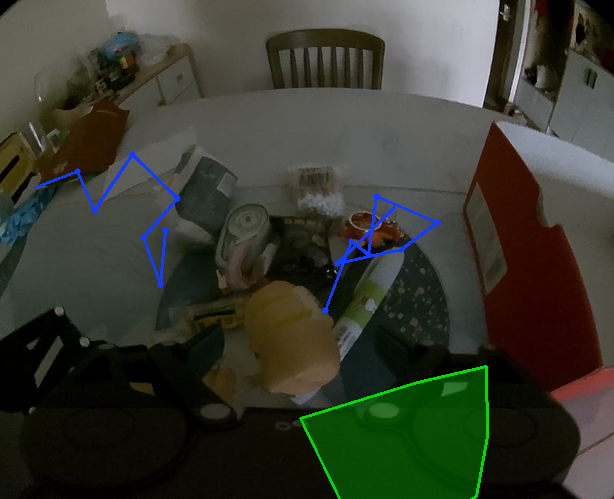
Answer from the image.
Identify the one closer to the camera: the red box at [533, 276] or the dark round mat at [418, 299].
The red box.
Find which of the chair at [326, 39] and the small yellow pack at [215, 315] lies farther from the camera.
The chair.
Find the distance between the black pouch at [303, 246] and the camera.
0.216 meters.
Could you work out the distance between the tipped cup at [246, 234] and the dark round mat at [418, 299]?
0.156 meters.
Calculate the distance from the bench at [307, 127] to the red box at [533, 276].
0.346 meters.
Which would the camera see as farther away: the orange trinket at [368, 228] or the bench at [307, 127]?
The bench.
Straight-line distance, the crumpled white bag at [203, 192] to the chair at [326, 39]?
0.981 meters.
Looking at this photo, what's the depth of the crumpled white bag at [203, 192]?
0.248 meters.
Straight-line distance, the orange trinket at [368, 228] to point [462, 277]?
0.095 meters.
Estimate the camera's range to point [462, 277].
0.221 meters.
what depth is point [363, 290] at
0.206 meters.
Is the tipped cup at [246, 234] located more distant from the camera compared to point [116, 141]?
No.
